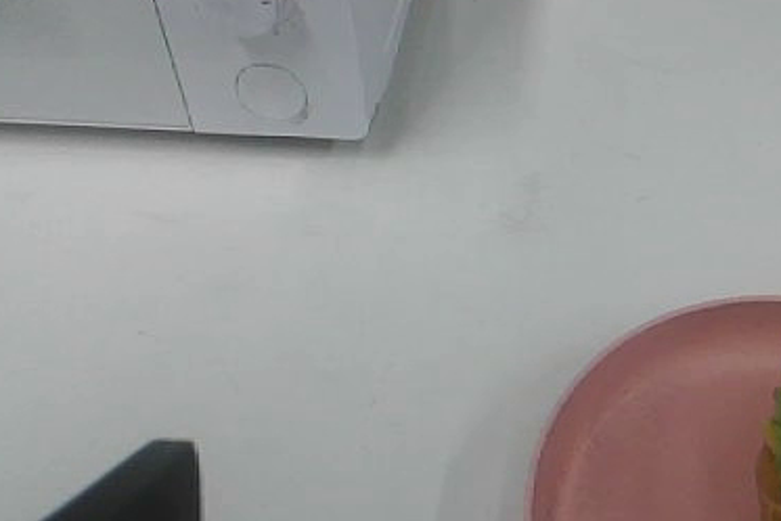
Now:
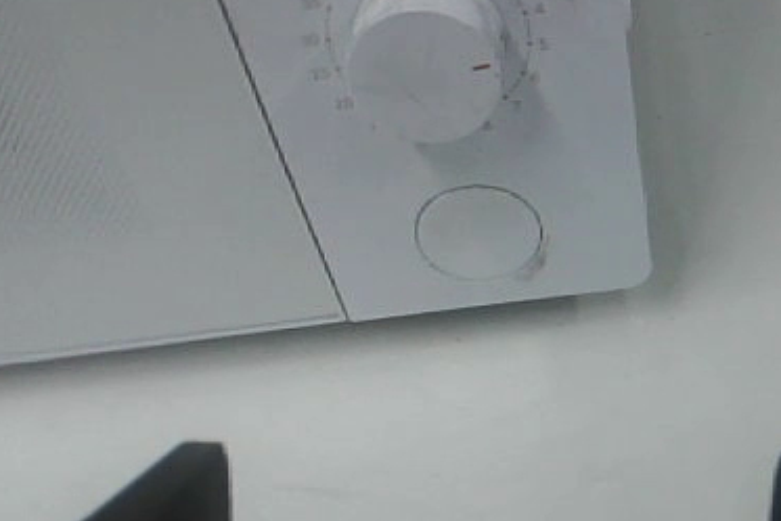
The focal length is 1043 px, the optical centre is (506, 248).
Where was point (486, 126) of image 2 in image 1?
[275, 33]
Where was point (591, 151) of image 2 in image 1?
[331, 57]
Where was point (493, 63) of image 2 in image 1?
[272, 1]
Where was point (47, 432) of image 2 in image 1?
[8, 166]
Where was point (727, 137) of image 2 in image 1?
[454, 66]
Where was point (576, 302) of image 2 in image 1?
[331, 145]
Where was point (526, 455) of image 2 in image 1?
[277, 217]
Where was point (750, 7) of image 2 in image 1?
out of view
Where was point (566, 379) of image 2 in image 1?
[311, 184]
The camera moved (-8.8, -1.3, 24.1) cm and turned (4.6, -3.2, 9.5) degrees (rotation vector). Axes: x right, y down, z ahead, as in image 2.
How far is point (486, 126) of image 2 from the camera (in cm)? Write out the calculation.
Match in image 1: (275, 33)
Lens distortion: small
With the camera's turn undone = (275, 33) rotated by (-4.6, 3.2, -9.5) degrees = (313, 156)
Shift in x = 313 - 486 = -173 px
Pixels from centre = 313 - 506 = -193 px
Depth = (focal length * move right - pixels from centre * move ahead) / shift = (1043 * (-8.8) - (-193) * 24.1) / (-173) = (-9178.4 - (-4651.3)) / (-173) = -4527.1 / (-173) = 26.2 cm
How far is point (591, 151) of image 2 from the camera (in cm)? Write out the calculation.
Match in image 1: (331, 57)
Lens distortion: small
With the camera's turn undone = (331, 57) rotated by (-4.6, 3.2, -9.5) degrees = (370, 169)
Shift in x = 370 - 591 = -221 px
Pixels from centre = 370 - 506 = -136 px
Depth = (focal length * move right - pixels from centre * move ahead) / shift = (1043 * (-8.8) - (-136) * 24.1) / (-221) = (-9178.4 - (-3277.6)) / (-221) = -5900.8 / (-221) = 26.7 cm
